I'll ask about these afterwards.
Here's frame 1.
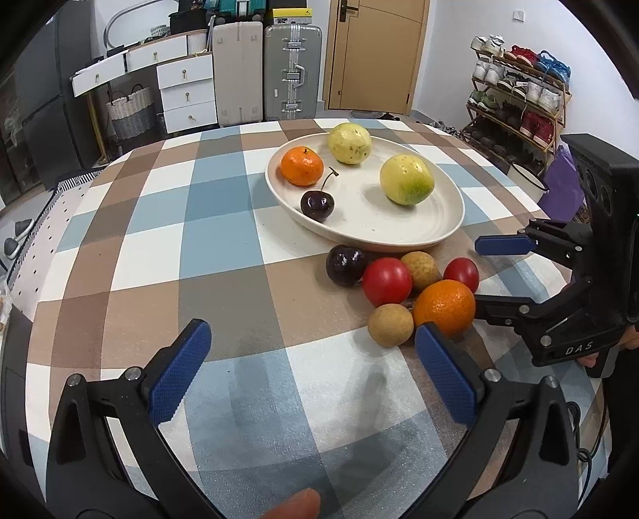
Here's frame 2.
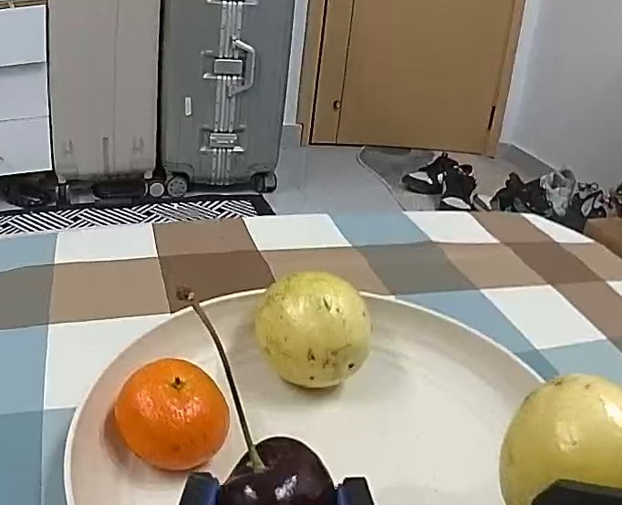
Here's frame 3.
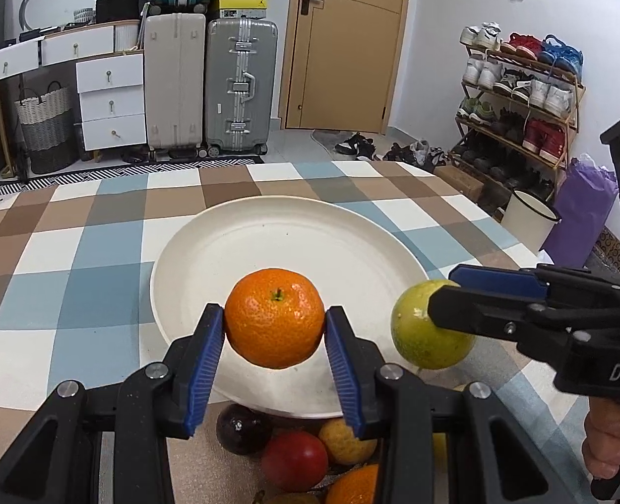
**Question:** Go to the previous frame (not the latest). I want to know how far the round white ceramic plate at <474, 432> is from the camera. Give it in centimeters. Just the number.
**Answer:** 25.8

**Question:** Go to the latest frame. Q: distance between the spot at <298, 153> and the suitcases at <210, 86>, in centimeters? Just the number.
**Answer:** 71.9

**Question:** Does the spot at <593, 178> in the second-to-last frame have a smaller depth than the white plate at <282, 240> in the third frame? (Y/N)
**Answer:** N.

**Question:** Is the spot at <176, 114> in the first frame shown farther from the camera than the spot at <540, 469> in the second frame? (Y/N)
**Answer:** Y.

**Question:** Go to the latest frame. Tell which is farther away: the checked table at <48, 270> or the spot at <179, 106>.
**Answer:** spot at <179, 106>

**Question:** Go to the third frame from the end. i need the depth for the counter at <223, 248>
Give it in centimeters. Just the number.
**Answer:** 20.8

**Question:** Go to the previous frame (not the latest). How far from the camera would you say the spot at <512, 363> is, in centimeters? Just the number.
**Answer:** 27.2

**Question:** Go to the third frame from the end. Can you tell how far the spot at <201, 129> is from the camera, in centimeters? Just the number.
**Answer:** 149.4

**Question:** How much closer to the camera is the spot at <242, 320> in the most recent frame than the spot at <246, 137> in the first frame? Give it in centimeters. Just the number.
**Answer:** 26.2

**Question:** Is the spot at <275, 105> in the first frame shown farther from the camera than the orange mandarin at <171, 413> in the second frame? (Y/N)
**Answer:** Y.

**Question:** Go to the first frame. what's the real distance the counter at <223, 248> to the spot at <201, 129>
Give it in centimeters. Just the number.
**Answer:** 171.1

